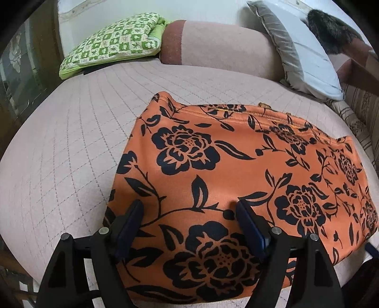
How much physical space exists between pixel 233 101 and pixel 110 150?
266 millimetres

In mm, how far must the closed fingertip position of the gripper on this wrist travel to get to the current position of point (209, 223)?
30

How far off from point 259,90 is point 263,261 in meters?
0.444

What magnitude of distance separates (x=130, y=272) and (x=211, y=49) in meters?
0.670

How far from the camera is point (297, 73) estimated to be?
354 millimetres

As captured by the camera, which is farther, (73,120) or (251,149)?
(73,120)

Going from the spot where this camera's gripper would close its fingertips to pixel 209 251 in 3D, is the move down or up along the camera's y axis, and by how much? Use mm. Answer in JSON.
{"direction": "down", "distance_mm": 37}

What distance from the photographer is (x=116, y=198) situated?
0.121m

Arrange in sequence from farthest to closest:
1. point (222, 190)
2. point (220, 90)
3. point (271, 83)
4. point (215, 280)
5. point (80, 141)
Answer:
point (271, 83) > point (220, 90) > point (80, 141) > point (222, 190) > point (215, 280)

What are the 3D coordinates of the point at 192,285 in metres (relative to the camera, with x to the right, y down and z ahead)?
(0.003, 0.095, 0.081)

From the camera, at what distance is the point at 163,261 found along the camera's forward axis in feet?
0.305

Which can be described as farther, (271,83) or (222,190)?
(271,83)

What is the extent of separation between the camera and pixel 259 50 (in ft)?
1.412

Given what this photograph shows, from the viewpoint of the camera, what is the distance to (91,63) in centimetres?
41.9

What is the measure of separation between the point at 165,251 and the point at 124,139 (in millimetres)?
169

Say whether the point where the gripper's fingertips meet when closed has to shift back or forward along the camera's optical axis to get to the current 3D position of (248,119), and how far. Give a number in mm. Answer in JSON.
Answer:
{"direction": "forward", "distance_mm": 80}

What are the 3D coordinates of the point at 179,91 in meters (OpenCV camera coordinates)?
(-0.022, -0.158, 0.306)

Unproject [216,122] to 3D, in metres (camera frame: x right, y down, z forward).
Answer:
(0.040, -0.054, 0.201)

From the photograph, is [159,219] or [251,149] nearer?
[159,219]

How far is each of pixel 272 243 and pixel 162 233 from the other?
8.2cm

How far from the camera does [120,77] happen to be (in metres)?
0.373

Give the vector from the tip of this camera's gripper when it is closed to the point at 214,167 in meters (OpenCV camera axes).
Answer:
(0.026, -0.028, 0.015)

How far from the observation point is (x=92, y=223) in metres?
0.123

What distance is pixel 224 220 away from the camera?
0.113 m

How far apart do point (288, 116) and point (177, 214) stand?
254 mm

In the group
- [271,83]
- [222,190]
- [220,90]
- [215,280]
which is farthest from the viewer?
[271,83]

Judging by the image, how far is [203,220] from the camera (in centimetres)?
11.3
